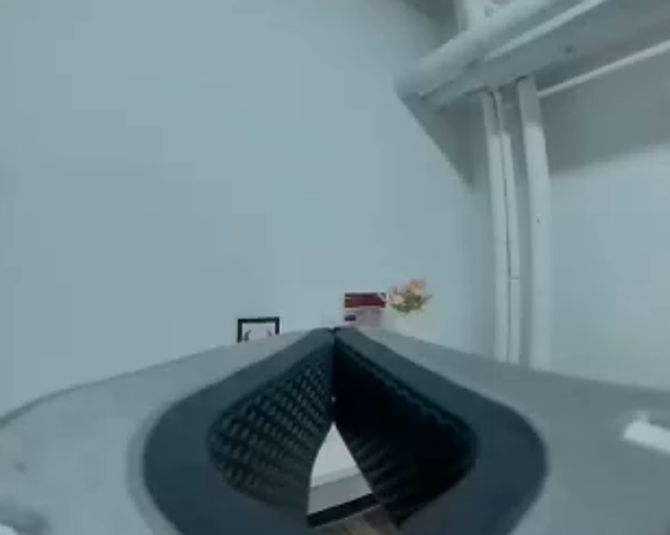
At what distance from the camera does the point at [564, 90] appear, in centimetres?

It's 131.4 cm away.

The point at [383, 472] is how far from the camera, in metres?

It's roughly 0.097 m from the lens.

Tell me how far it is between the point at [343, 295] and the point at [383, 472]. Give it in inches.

Roughly 51.8 in in a straight line.

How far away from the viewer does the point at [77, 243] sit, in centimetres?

Around 90.0 cm.

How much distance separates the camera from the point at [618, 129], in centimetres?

Looks like 114.5 cm.

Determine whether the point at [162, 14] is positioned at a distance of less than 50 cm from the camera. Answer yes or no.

no

